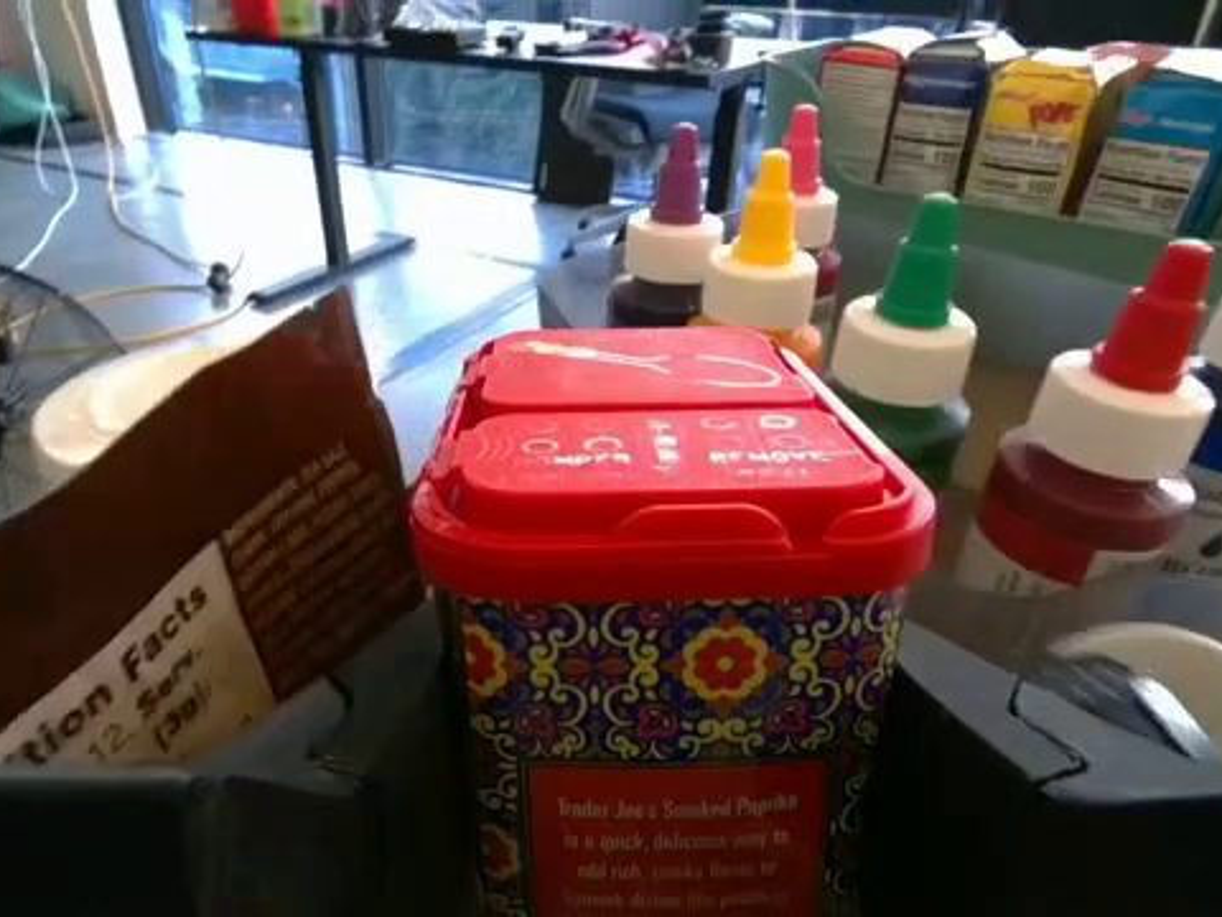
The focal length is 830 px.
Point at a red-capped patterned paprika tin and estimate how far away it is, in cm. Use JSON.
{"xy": [673, 520], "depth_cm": 6.8}
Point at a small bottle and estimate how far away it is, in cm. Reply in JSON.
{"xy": [1085, 495], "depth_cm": 15.4}
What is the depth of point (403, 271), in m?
2.886
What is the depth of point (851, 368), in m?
0.175
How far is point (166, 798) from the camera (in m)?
0.035
